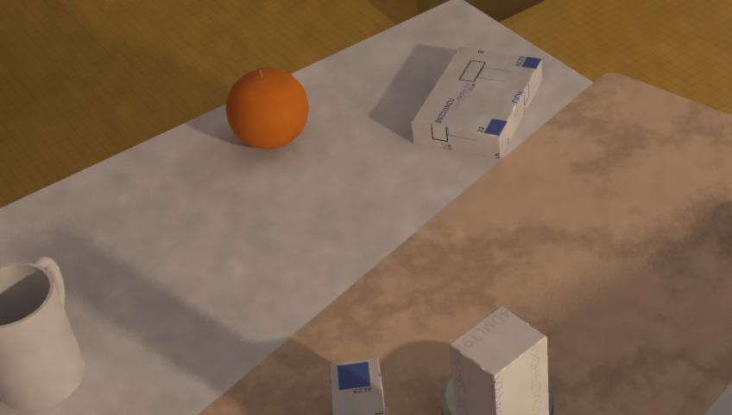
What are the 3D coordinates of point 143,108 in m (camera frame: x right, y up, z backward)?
(-0.429, 0.191, -2.392)

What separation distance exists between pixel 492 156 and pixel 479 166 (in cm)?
1.8

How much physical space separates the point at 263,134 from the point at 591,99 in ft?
1.094

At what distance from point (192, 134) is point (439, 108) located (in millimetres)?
261

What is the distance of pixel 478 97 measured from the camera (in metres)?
1.231

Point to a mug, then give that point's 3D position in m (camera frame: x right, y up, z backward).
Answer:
[36,339], at (-0.259, -0.104, -0.975)

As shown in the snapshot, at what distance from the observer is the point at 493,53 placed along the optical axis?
50.66 inches

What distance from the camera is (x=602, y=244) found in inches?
42.99

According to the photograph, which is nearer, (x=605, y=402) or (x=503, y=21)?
(x=605, y=402)

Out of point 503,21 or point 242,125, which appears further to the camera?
point 503,21

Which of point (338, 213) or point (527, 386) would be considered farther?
point (338, 213)

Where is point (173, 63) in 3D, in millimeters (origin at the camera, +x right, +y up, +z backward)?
(-388, 290, -2502)

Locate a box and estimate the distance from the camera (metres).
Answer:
(477, 102), 1.225 metres

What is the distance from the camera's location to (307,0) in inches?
103.56

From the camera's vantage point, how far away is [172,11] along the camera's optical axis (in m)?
2.657

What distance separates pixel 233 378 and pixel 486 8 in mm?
1553

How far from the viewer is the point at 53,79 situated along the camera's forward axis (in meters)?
2.508

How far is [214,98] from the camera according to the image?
2.390 meters

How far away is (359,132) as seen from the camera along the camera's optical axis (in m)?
1.256
